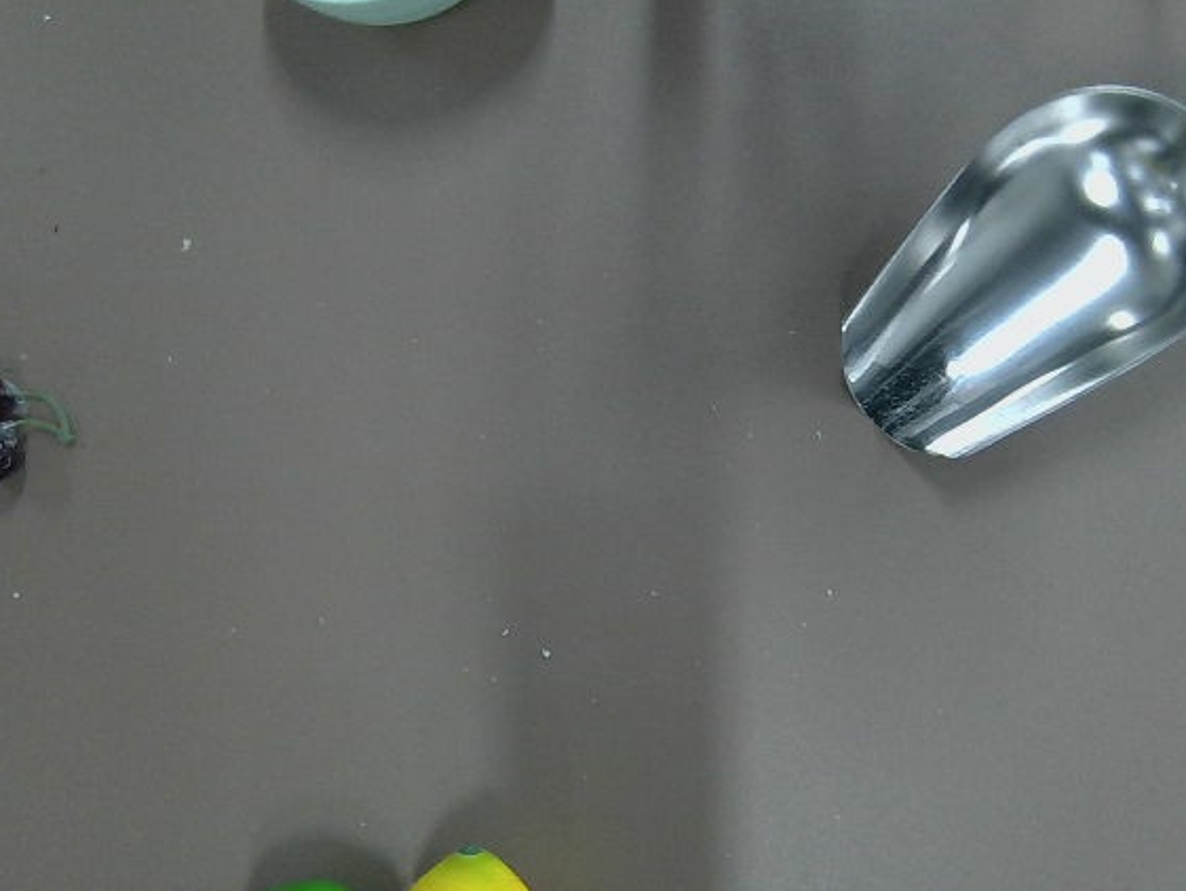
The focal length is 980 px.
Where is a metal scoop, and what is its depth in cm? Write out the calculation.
Position in the image: (1085, 241)
Edge pixels: (1032, 112), (1161, 350)
Span in pixels = sqrt((1161 - 1032)**2 + (350 - 112)**2) = 271 px
True span ~ 9.7 cm
Distance from the camera = focal length * true span / span in pixels = 980 * 9.7 / 271 = 35.1 cm
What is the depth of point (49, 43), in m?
0.460
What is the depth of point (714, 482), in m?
0.396
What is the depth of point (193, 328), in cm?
43.8
